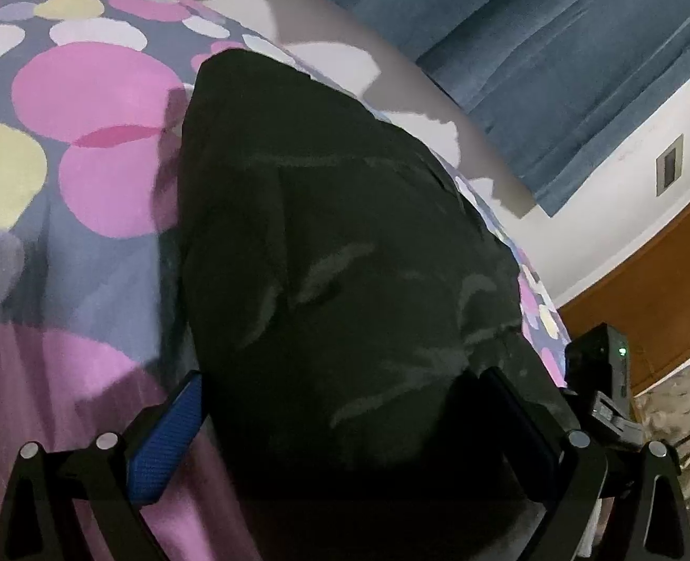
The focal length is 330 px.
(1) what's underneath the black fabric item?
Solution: it's lying on a grey-blue sheet with pink, yellow and white dots.
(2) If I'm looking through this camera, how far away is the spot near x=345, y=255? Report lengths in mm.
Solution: 117mm
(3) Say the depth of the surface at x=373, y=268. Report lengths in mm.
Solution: 117mm
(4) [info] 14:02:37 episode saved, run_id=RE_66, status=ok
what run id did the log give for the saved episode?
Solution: RE_66
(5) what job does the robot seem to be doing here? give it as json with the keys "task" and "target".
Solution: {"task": "handling a soft item on a bed", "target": "dark fabric item"}
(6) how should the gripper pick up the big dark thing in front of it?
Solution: pinch a fold of the fabric gently and lift slowly so it doesn't snag or slip.
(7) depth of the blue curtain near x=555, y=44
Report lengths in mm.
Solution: 539mm
